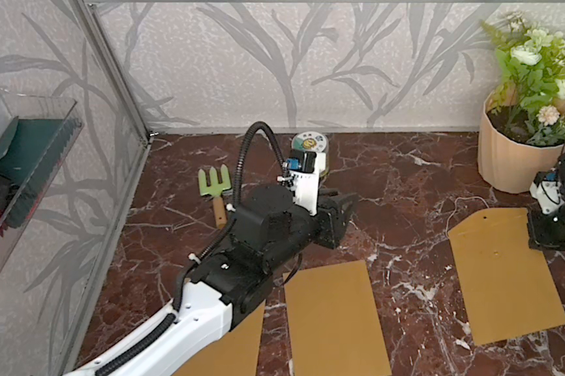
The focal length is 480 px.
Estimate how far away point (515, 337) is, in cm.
89.1
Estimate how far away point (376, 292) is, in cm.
94.5
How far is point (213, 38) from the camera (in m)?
1.065
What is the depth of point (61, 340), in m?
0.933
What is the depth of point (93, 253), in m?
1.055
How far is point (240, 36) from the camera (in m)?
1.060
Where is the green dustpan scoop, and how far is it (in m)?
(32, 140), 0.770 m
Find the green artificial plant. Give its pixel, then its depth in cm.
(541, 73), 92.8 cm
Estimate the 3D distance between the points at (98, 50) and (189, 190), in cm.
35.7
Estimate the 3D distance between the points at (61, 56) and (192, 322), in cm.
70.0
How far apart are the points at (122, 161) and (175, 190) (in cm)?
18.9
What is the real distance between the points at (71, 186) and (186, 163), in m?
0.261
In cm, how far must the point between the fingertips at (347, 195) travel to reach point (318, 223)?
10.2
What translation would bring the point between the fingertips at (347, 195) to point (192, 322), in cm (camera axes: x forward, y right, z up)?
-25.9, -16.4, -12.4
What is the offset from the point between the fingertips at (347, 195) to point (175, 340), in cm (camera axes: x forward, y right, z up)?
-28.0, -17.6, -13.6
